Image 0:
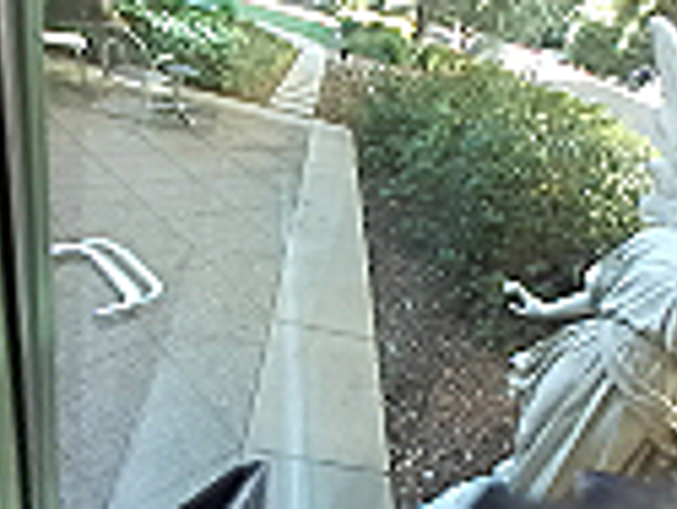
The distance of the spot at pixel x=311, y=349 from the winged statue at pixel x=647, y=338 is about 1.1 m.
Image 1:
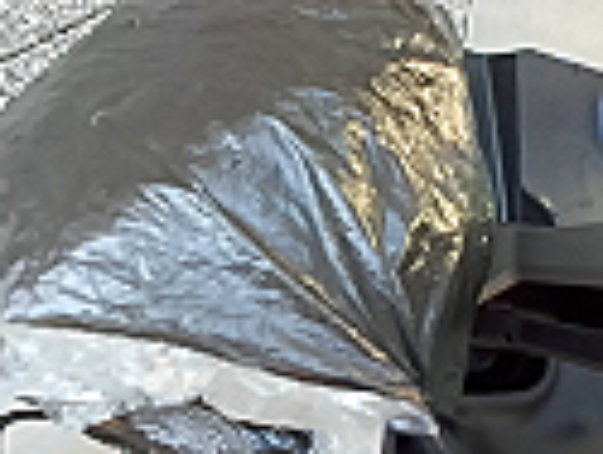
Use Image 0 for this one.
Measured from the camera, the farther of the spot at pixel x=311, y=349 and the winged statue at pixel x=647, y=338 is the spot at pixel x=311, y=349.
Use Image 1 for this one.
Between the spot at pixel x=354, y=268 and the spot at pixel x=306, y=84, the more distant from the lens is the spot at pixel x=306, y=84.
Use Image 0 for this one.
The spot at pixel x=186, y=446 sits 1.2 m from the camera.
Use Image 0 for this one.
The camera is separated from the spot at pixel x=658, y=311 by 0.9 m.
